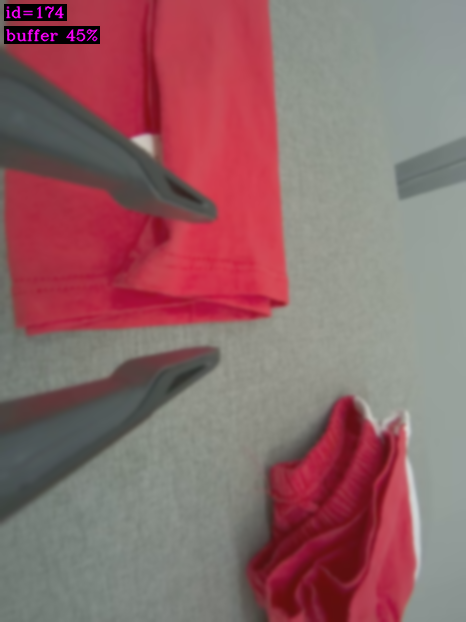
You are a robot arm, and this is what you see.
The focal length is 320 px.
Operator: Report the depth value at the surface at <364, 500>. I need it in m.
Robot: 0.180 metres
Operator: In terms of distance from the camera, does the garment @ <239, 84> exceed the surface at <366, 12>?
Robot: No
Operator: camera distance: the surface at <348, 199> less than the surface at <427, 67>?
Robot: Yes
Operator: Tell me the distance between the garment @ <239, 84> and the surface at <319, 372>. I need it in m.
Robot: 0.193 metres
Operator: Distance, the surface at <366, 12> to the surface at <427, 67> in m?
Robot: 0.325 metres
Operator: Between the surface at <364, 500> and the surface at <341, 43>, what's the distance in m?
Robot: 0.362 metres
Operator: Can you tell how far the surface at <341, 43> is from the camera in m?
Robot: 0.267 metres
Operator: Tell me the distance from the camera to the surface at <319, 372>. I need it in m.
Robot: 0.228 metres
